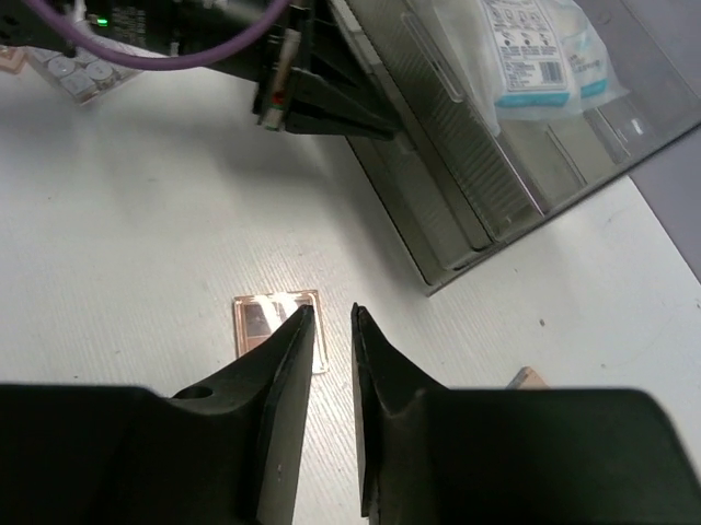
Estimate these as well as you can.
Determine if the end effector, advanced 5 centimetres along its pointing direction, would still be short of the peach palette @ (x=263, y=324).
1: No 2: Yes
-> 2
How big is the sideways gap from the hand to the peach palette @ (x=263, y=324), and which way?
1: left by 6.4 centimetres 2: right by 6.4 centimetres
-> 1
